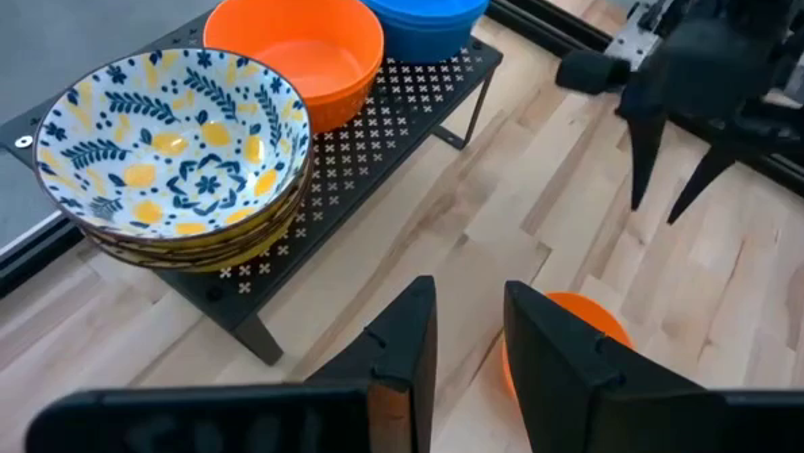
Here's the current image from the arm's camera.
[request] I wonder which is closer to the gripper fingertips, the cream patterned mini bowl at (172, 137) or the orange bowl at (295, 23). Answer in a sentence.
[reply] The cream patterned mini bowl is nearer.
